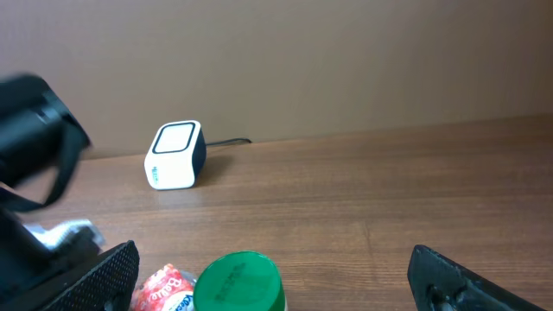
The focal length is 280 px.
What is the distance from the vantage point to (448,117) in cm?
58.7

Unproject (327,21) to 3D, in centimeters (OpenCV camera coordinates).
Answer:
(10.0, -24.8, 51.9)

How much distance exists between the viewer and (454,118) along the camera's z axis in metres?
0.588

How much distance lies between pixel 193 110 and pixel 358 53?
364 millimetres

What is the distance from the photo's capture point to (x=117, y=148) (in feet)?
2.245

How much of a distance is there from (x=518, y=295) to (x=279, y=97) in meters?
0.473

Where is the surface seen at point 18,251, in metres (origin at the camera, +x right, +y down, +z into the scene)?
(-0.165, 0.063, 0.180)

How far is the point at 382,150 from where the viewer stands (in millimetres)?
529

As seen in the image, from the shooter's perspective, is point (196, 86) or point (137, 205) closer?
point (137, 205)

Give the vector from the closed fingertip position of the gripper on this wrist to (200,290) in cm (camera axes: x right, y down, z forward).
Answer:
(-5.4, 6.6, 11.1)

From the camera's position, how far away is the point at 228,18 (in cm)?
53.0

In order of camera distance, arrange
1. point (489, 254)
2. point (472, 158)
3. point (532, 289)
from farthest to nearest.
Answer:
point (472, 158) → point (489, 254) → point (532, 289)

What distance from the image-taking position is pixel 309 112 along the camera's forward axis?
0.606 meters

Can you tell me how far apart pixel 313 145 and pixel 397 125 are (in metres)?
0.191

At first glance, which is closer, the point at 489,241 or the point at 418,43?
the point at 489,241

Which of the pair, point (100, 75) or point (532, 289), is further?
point (100, 75)

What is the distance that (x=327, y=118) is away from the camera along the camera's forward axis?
0.609 m

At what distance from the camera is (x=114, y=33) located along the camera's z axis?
55.9 cm

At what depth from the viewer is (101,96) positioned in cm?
62.4

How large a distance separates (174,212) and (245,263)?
25.8 cm

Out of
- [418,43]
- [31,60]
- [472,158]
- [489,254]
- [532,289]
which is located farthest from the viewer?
[31,60]

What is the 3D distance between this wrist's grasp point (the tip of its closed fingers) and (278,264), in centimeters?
24.6

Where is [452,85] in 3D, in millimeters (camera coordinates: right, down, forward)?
(357, -139, 556)

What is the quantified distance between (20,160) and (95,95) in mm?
520

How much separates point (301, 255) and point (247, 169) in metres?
0.239

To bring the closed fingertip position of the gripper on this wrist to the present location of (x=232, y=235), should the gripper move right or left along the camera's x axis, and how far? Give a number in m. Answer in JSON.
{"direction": "left", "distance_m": 0.055}

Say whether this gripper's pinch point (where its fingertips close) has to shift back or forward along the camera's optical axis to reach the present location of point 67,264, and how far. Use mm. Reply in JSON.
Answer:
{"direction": "forward", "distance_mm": 93}
